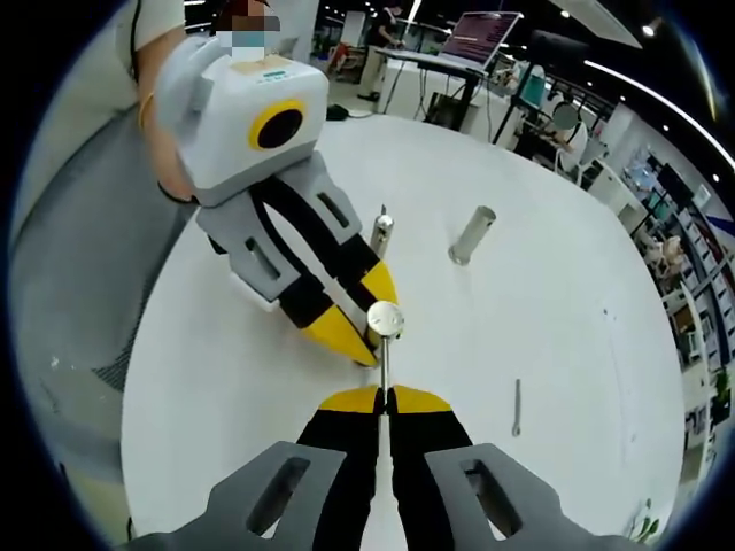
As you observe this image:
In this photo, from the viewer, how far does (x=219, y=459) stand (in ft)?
0.345

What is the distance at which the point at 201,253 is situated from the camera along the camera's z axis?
19.1 centimetres

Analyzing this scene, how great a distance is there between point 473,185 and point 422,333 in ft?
0.905

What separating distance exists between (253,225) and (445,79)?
2.031 m

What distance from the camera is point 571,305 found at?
0.812 feet

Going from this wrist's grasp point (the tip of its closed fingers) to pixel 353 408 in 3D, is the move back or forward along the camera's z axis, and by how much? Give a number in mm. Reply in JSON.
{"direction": "back", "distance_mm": 41}

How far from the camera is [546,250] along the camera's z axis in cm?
29.8

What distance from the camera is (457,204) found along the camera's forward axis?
30.6cm

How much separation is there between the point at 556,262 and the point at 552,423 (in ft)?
0.753

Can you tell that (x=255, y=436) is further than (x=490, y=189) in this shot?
No

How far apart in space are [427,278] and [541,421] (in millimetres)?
181

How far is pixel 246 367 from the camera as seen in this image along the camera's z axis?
149mm

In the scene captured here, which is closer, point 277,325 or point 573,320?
point 277,325

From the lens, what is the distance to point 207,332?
6.10 inches

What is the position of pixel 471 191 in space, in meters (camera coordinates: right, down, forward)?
(0.140, -0.136, 0.337)

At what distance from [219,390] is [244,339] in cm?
4.5

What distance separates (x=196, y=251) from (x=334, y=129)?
12.91 inches

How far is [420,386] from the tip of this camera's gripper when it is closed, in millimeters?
53

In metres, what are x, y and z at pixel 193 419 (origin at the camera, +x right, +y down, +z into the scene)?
(-0.136, 0.101, 0.115)

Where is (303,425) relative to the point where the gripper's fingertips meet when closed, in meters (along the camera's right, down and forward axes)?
(-0.055, 0.036, 0.011)

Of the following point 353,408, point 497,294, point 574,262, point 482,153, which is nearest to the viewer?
point 353,408

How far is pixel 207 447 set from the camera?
10.7 centimetres

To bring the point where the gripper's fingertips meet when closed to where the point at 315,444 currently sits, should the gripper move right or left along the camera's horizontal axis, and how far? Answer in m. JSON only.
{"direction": "left", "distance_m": 0.023}

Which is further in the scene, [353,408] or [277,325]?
[277,325]

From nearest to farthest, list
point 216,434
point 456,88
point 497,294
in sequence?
point 216,434, point 497,294, point 456,88

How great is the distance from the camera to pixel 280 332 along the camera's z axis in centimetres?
17.0

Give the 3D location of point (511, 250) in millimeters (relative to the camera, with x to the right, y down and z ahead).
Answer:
(167, -37, 276)
